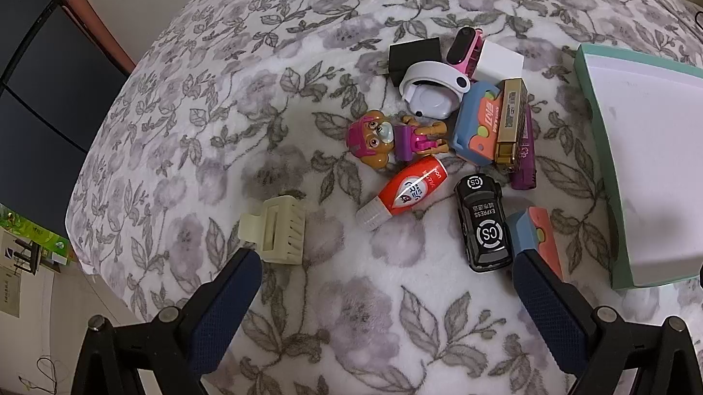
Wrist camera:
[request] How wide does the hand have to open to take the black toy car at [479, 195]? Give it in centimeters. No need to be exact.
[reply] 3 cm
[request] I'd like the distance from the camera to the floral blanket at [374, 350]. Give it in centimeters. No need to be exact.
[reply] 18 cm
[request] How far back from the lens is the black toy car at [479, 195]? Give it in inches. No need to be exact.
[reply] 8 in
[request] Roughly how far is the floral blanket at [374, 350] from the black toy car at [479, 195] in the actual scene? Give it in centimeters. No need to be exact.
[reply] 13 cm
